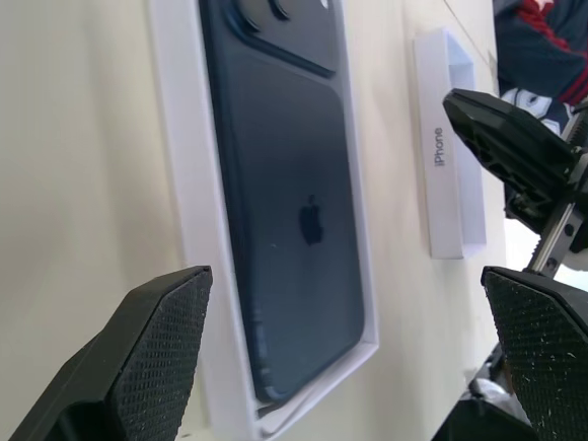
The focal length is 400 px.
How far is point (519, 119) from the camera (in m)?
0.197
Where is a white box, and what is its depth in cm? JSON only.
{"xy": [445, 66], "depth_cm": 31.9}
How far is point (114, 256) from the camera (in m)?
0.111
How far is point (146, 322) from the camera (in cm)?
6.7
